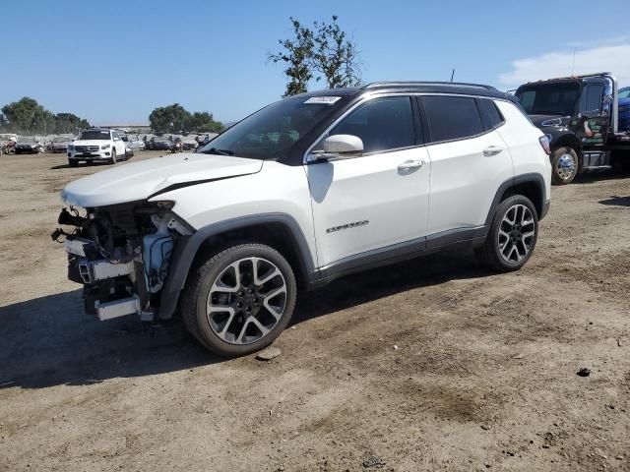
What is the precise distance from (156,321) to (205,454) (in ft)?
3.92

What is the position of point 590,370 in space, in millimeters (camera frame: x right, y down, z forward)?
(1732, 846, 3311)

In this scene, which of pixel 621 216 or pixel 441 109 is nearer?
pixel 441 109

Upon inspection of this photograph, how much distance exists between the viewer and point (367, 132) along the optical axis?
4.20 m

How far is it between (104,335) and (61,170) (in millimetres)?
19992

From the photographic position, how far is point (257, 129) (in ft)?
14.6

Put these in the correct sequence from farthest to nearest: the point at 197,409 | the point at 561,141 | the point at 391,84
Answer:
1. the point at 561,141
2. the point at 391,84
3. the point at 197,409

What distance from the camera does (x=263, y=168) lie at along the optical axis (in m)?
3.71

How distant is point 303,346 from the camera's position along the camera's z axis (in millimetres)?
3873

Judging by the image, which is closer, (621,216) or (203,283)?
(203,283)

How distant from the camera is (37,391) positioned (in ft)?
11.2

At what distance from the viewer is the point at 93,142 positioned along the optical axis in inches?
962

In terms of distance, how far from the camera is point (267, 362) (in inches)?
144

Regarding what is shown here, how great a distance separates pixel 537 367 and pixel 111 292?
2.88m

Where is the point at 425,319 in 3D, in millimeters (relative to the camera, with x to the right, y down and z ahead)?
(897, 674, 4258)

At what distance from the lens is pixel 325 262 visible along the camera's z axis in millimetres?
3957

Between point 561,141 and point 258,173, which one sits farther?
point 561,141

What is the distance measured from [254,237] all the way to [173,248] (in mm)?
609

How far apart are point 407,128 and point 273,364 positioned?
2.24 m

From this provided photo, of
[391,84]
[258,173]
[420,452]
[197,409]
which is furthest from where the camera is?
[391,84]

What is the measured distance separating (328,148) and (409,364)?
158cm

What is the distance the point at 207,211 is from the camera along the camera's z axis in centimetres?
338

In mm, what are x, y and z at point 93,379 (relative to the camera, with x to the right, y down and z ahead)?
(-1494, 964, 3539)
